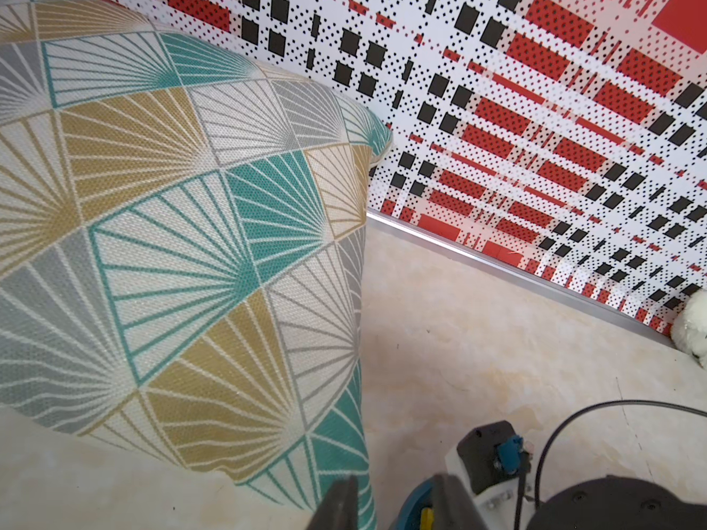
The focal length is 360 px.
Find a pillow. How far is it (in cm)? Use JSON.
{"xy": [122, 183], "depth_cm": 18.3}
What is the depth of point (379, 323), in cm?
41.4
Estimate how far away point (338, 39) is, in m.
0.41
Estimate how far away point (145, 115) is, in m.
0.21
